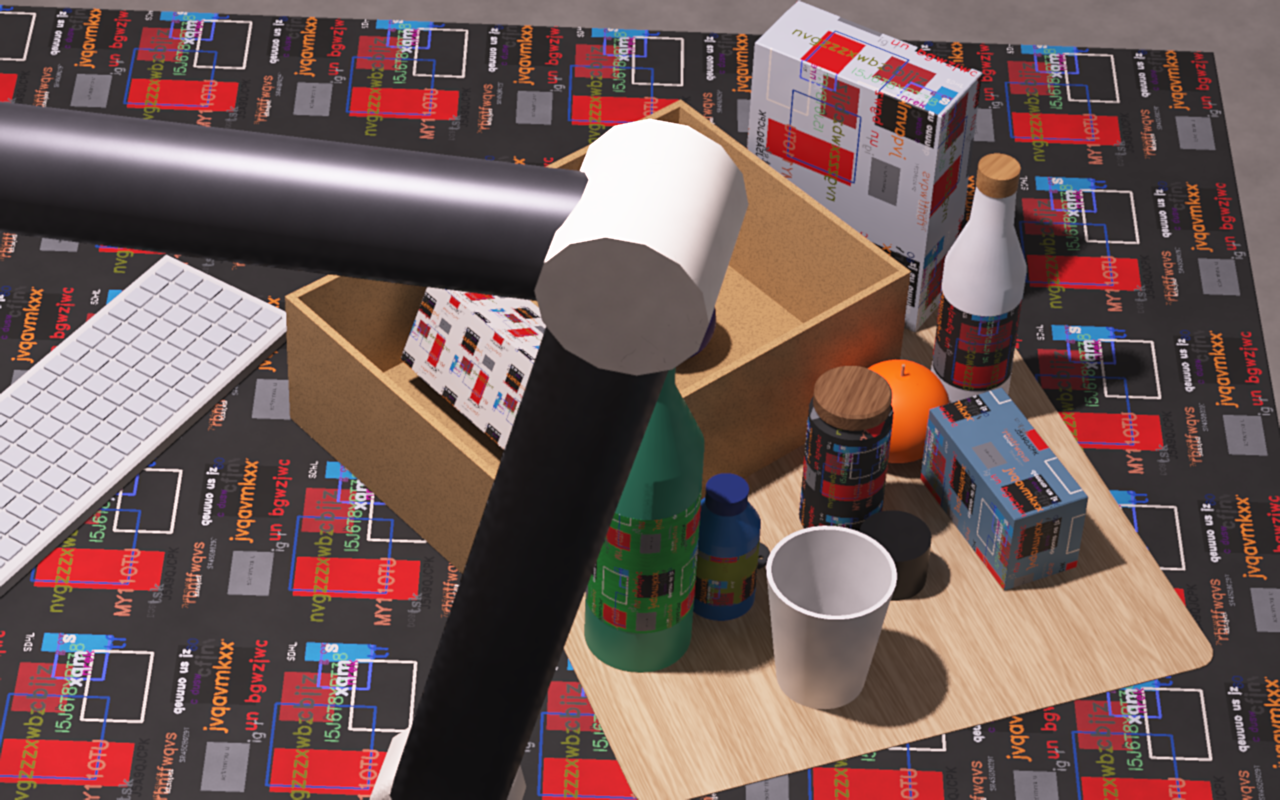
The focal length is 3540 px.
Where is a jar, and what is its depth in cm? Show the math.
Position in the image: (846, 448)
Edges: (840, 526), (855, 366)
Apparent span = √((855 − 840)² + (526 − 366)²) = 161 px
Physical span ≈ 12.0 cm
Depth = focal length × physical span ÷ apparent span = 3540 × 12.0 ÷ 161 = 263.9 cm
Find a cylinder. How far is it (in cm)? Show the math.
Position in the image: (902, 548)
Edges: (885, 511), (921, 589)
Apparent span = √((921 − 885)² + (589 − 511)²) = 86 px
Physical span ≈ 6.1 cm
Depth = focal length × physical span ÷ apparent span = 3540 × 6.1 ÷ 86 = 251.1 cm
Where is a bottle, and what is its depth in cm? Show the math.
Position in the image: (982, 289)
Edges: (943, 273), (1024, 284)
Apparent span = √((1024 − 943)² + (284 − 273)²) = 82 px
Physical span ≈ 6.0 cm
Depth = focal length × physical span ÷ apparent span = 3540 × 6.0 ÷ 82 = 259.0 cm
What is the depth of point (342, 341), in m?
2.532
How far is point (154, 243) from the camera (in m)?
1.893
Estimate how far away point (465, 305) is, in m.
2.602
